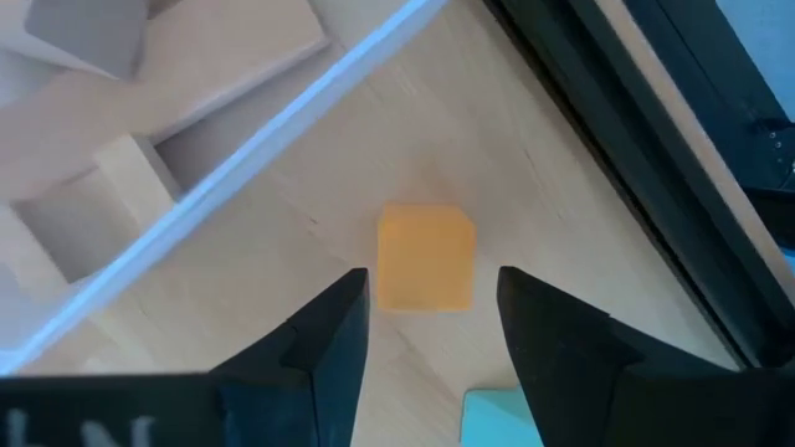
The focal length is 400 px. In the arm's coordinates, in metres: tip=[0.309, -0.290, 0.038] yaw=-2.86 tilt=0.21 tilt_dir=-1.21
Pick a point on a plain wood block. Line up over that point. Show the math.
Plain wood block: at (81, 35)
Where the gripper would land: (426, 269)
Error right in the image ≈ -0.097 m
Error up in the image ≈ 0.069 m
Image right, in the arm's axes = (cos(yaw), sin(yaw)) = (cos(-2.86), sin(-2.86)) = (-0.961, -0.278)
Image up, in the arm's axes = (-sin(yaw), cos(yaw)) = (0.278, -0.961)
Move = error right × image right + error up × image up = -0.097 × (-0.961, -0.278) + 0.069 × (0.278, -0.961) = (0.112, -0.039) m
Target = tip + move = (0.309, -0.290) + (0.112, -0.039) = (0.421, -0.329) m
Length of the move = √(0.112² + (-0.039)²) = 0.119 m
Lined up already (within 0.02 m)? 0.119 ≥ 0.02, so no
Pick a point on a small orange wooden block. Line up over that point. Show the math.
Small orange wooden block: at (426, 231)
Where the gripper would land: (426, 269)
Error right in the image ≈ 0.000 m
Error up in the image ≈ 0.012 m
Image right, in the arm's axes = (cos(yaw), sin(yaw)) = (cos(-2.86), sin(-2.86)) = (-0.961, -0.278)
Image up, in the arm's axes = (-sin(yaw), cos(yaw)) = (0.278, -0.961)
Move = error right × image right + error up × image up = 0.000 × (-0.961, -0.278) + 0.012 × (0.278, -0.961) = (0.003, -0.012) m
Target = tip + move = (0.309, -0.290) + (0.003, -0.012) = (0.312, -0.302) m
Length of the move = √(0.003² + (-0.012)²) = 0.012 m
Lined up already (within 0.02 m)? 0.012 < 0.02, so yes
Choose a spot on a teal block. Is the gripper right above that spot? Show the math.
Teal block: at (498, 424)
Where the gripper would land: (426, 269)
Error right in the image ≈ 0.033 m
Error up in the image ≈ -0.072 m
Image right, in the arm's axes = (cos(yaw), sin(yaw)) = (cos(-2.86), sin(-2.86)) = (-0.961, -0.278)
Image up, in the arm's axes = (-sin(yaw), cos(yaw)) = (0.278, -0.961)
Move = error right × image right + error up × image up = 0.033 × (-0.961, -0.278) + (-0.072) × (0.278, -0.961) = (-0.052, 0.060) m
Target = tip + move = (0.309, -0.290) + (-0.052, 0.060) = (0.257, -0.230) m
Length of the move = √((-0.052)² + 0.060²) = 0.079 m
Lined up (within 0.02 m)? 0.079 ≥ 0.02, so no
